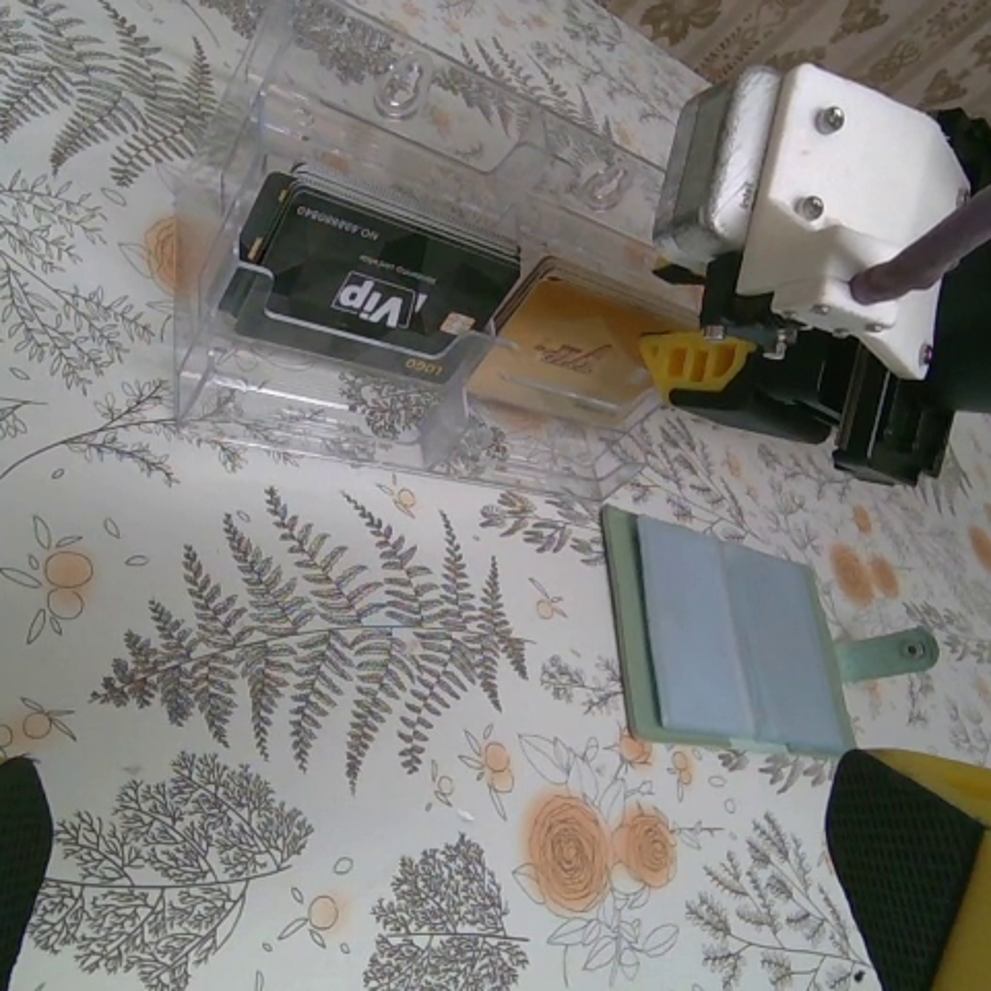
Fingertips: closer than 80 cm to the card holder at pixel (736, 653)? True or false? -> true
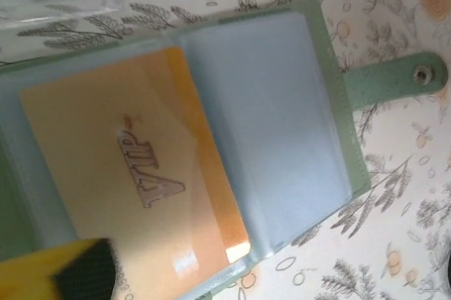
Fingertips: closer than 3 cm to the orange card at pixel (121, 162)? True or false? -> false
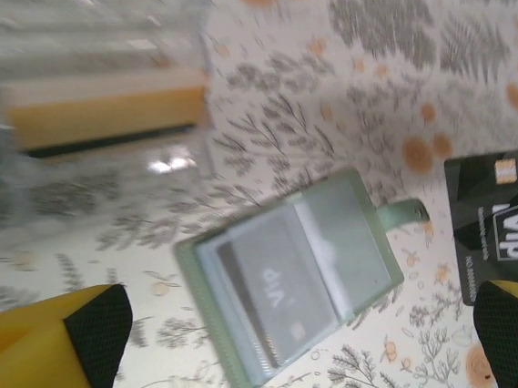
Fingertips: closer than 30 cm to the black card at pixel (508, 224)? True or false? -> true
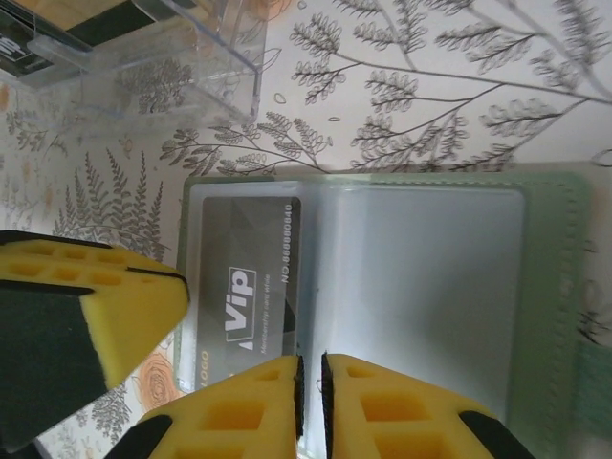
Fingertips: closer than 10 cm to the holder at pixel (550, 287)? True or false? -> true
